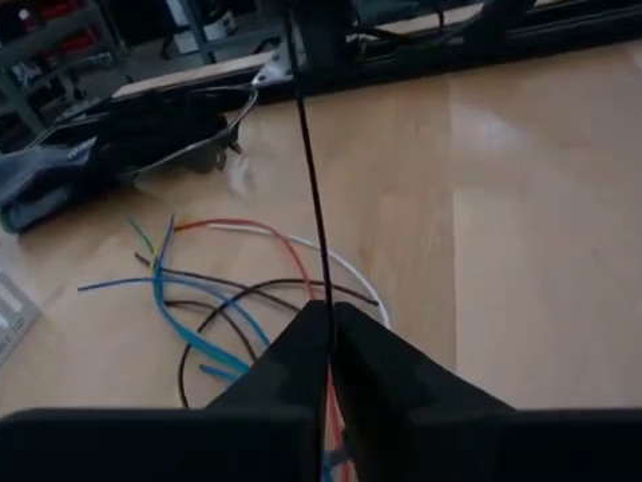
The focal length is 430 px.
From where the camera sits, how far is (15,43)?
2862 mm

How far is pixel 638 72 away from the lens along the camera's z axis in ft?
1.04

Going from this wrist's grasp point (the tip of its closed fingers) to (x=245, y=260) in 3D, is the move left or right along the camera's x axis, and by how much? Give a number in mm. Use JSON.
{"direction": "left", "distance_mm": 51}

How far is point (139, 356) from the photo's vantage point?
0.752 feet

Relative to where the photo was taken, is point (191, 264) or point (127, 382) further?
point (191, 264)

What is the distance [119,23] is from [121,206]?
4.00 m

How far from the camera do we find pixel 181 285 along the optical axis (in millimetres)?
266

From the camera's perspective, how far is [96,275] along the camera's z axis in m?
0.30

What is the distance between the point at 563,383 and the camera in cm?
16.8

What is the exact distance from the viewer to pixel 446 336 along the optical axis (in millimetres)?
195

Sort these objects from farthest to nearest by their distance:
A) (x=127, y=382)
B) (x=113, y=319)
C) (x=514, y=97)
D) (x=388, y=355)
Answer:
1. (x=514, y=97)
2. (x=113, y=319)
3. (x=127, y=382)
4. (x=388, y=355)

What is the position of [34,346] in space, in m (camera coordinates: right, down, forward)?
(-0.179, 0.066, 0.257)

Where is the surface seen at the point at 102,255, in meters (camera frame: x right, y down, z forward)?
(-0.165, 0.011, 0.316)

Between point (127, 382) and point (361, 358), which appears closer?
point (361, 358)

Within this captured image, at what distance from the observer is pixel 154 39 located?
3687 mm

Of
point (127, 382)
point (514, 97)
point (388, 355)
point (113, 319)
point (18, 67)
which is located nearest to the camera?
point (388, 355)

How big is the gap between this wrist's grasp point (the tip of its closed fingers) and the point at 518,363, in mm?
106

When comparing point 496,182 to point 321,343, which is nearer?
point 321,343

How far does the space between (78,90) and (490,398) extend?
13.855 feet

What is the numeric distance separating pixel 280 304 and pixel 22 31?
3970mm

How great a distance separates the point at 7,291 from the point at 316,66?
0.33m

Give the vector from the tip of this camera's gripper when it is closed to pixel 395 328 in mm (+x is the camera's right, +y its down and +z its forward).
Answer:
(31, 21, 94)

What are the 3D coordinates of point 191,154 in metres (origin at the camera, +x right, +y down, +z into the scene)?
(-0.104, -0.069, 0.343)

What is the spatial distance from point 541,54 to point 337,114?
17.6cm

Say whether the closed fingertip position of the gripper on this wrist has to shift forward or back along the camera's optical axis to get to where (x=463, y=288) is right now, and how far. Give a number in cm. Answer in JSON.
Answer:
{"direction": "forward", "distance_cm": 10.3}

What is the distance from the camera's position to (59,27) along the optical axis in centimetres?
310.9

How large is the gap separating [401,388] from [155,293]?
0.756ft
